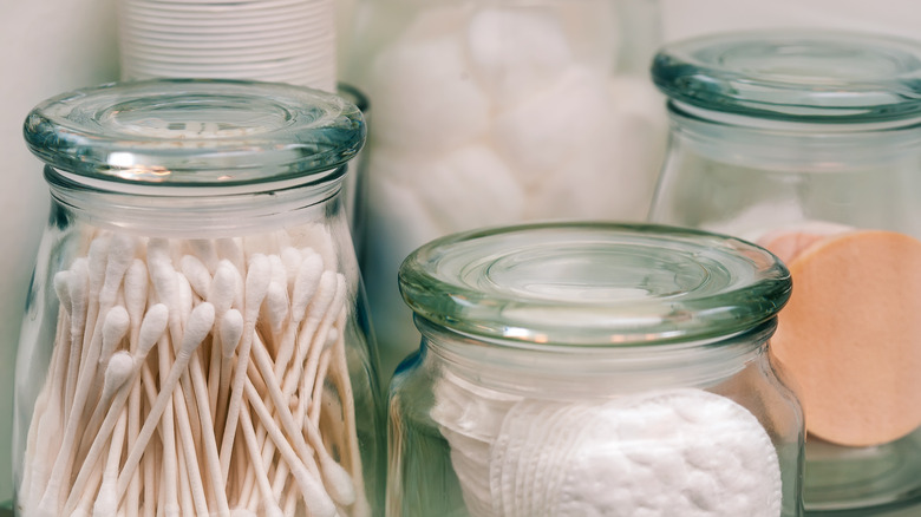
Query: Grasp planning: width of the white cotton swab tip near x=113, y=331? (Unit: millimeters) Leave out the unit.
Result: 6
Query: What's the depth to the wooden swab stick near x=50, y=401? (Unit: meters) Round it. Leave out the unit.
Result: 0.43
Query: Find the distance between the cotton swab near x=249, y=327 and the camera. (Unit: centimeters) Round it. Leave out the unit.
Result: 41
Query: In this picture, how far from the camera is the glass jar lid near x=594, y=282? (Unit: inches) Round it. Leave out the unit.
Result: 17
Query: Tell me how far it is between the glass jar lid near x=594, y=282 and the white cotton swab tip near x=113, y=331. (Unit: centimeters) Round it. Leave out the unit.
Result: 13
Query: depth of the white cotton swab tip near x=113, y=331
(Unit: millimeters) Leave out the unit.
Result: 407
